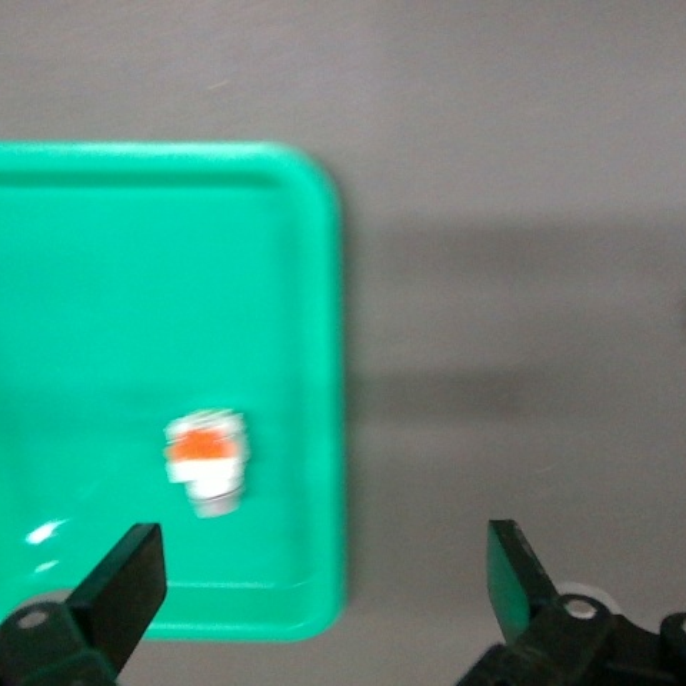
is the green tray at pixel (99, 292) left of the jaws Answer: yes
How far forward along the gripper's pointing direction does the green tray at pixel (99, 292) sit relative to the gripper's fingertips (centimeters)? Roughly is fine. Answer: Something like 17 cm.
